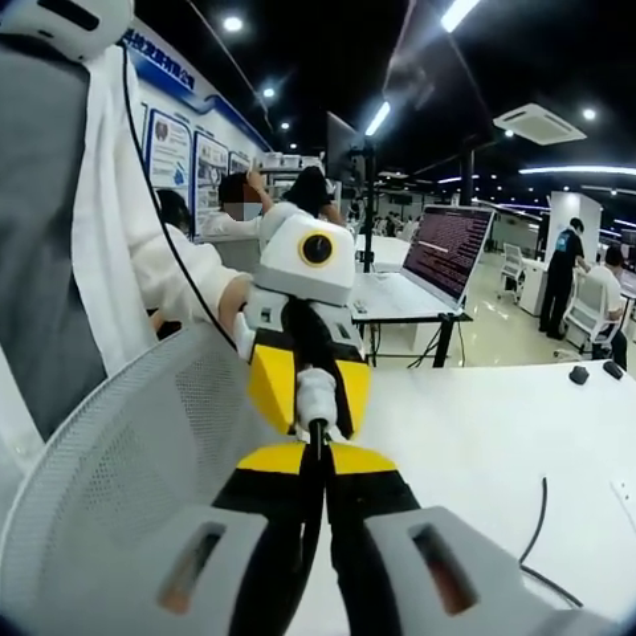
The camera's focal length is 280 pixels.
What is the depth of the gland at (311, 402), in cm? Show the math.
Actual span: about 1.9 cm
Opposite edges: (295, 405), (335, 400)
Span in pixels = sqrt((335 - 295)^2 + (405 - 400)^2) = 40 px
Distance = focal length * actual span / span in pixels = 280 * 1.9 / 40 = 13.3 cm
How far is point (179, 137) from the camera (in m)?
1.89
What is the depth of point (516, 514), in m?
0.25
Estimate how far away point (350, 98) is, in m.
2.99
